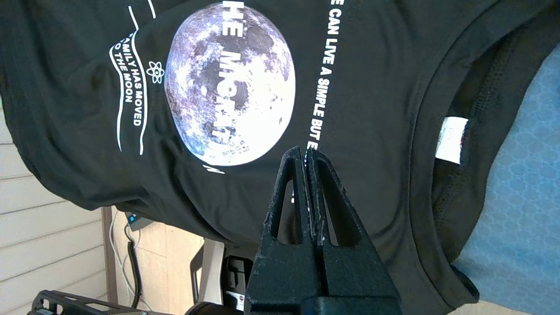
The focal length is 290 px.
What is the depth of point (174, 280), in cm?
124.6
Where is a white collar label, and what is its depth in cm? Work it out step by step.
Pixel: (452, 140)
Edge pixels: (447, 160), (455, 116)
Apparent size = sqrt((455 - 447)^2 + (160 - 116)^2) = 45 px
Actual size ≈ 2.7 cm
Distance = focal length * actual size / apparent size = 290 * 2.7 / 45 = 17.4 cm
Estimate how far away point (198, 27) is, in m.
0.25
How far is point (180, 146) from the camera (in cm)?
28.7
